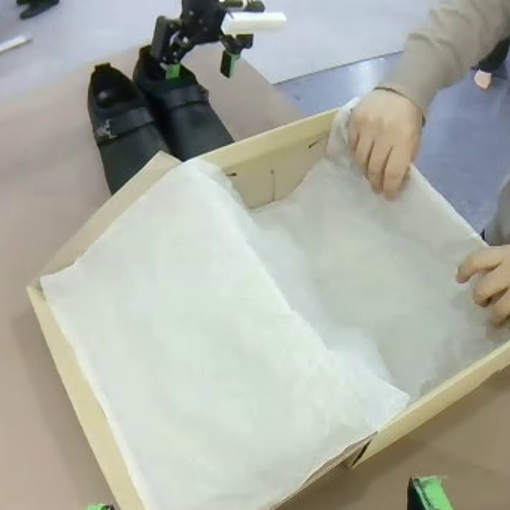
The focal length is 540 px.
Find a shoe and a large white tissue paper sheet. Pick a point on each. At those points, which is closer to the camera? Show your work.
Shoe: pixel (128, 139), depth ≈ 67.1 cm
Large white tissue paper sheet: pixel (248, 345), depth ≈ 45.9 cm
Compare the depths: 45.9 < 67.1
Closer: large white tissue paper sheet
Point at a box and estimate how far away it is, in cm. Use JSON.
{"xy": [269, 163], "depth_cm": 59.9}
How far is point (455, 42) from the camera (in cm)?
49.7
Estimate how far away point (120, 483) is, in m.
0.49
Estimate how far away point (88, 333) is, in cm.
56.1
